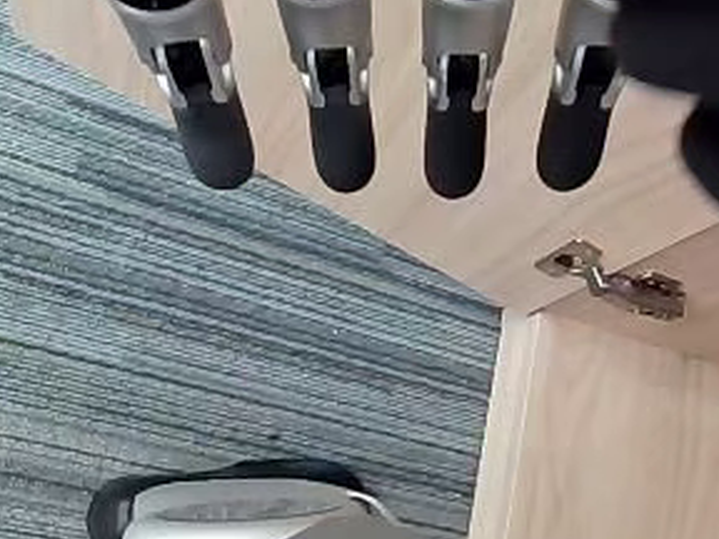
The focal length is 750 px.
The surface at (x=582, y=53) appears at a camera distance of 12 cm.
Measured from the camera, the surface at (x=665, y=178) sits behind the surface at (x=597, y=123) by 25 cm.
The distance separating the surface at (x=33, y=36) and the surface at (x=325, y=470) is roughly 37 cm.
